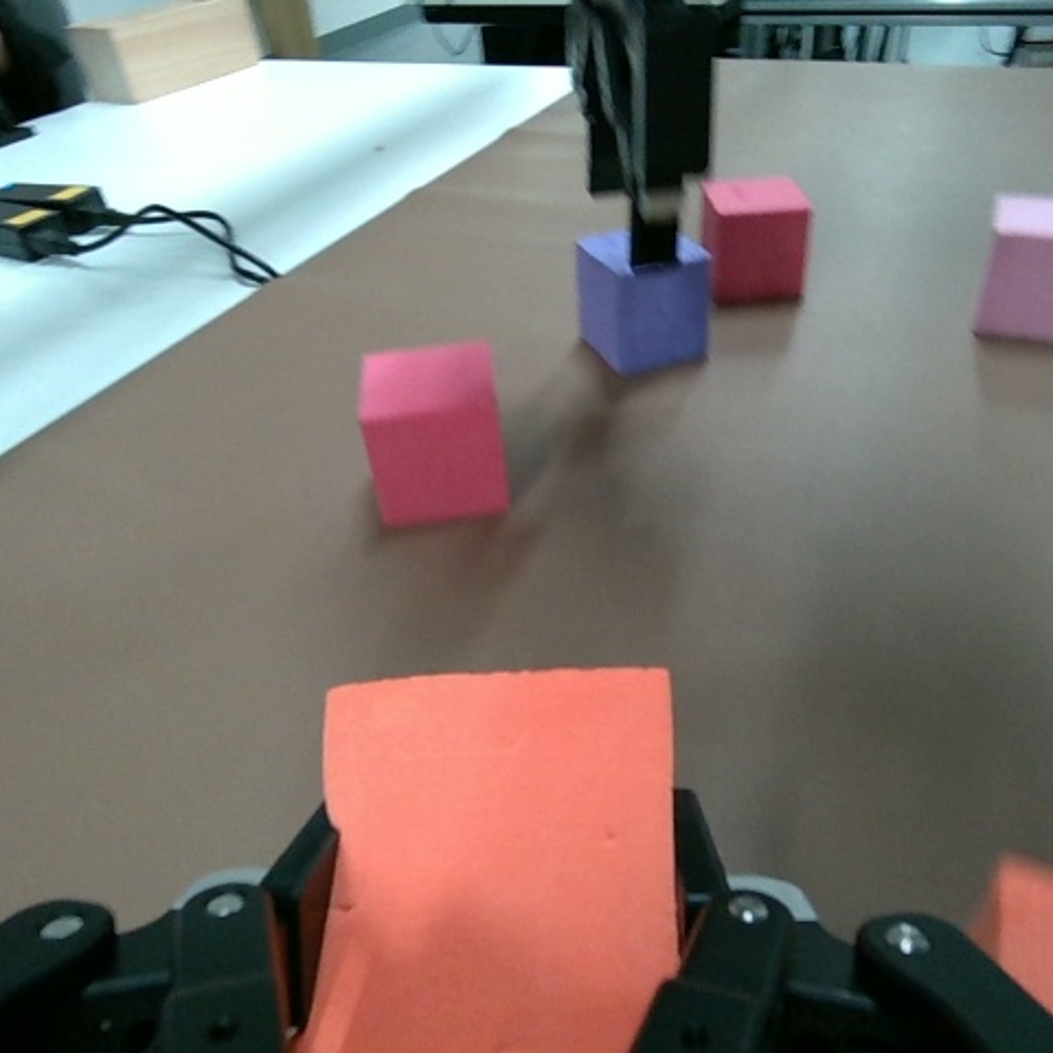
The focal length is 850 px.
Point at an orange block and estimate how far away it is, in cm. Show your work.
Position in the image: (499, 845)
Opposite edges: (336, 861), (672, 861)
Span in the image = 672 - 336 = 336 px
Physical span ≈ 5.1 cm
Distance from the camera = focal length * physical span / span in the image = 850 * 5.1 / 336 = 12.9 cm
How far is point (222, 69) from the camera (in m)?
1.284
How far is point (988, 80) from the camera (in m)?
0.944
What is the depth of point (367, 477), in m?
0.436
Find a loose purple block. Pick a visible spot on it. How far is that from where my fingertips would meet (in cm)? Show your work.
Where the fingertips would meet: at (512, 857), depth ≈ 16.4 cm
Loose purple block: at (646, 301), depth ≈ 46.8 cm
Forward = object depth - fingertip depth = 46.8 - 16.4 = 30.4 cm
Right of the fingertips ≈ 5.4 cm
Down from the fingertips ≈ -19.1 cm
Straight-line distance = sqrt(forward^2 + right^2 + down^2) = sqrt(30.4^2 + 5.4^2 + (-19.1)^2) = 36.3 cm
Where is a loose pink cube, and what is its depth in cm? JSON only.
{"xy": [1045, 268], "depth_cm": 47.0}
